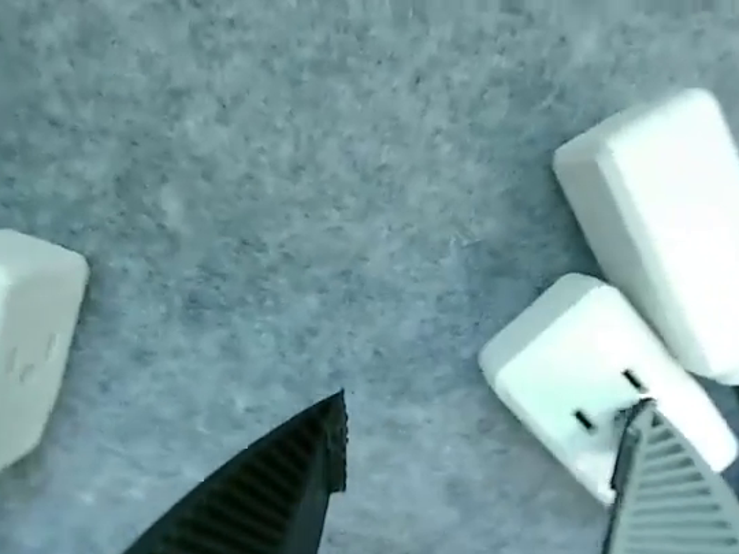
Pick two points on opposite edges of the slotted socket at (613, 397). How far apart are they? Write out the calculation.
True span ≈ 3.1 cm
Edge pixels: (549, 452), (666, 352)
Span in pixels = √((666 - 549)² + (452 - 352)²) = 154 px
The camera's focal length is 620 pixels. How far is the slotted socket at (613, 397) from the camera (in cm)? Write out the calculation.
Distance from the camera = focal length · true span / span in pixels = 620 · 3.1 / 154 = 12.5 cm
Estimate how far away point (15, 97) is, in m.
0.13
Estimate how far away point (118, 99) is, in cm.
12.8
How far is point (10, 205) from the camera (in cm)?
13.3
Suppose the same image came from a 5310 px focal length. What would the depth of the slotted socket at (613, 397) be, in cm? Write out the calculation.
Distance from the camera = focal length · true span / span in pixels = 5310 · 3.1 / 154 = 106.9 cm
